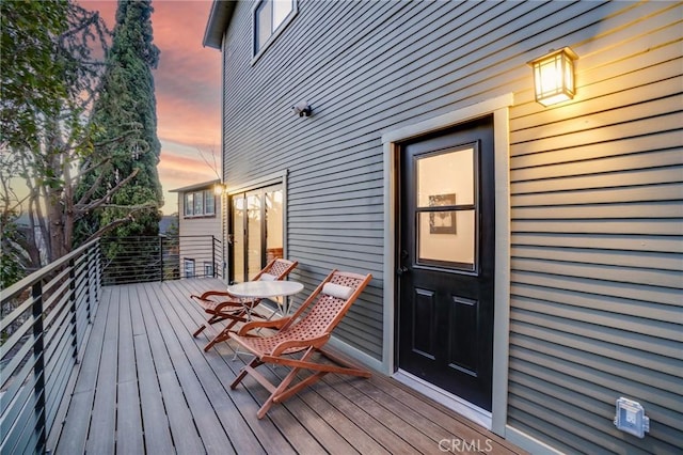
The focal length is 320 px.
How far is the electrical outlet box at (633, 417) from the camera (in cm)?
155.6
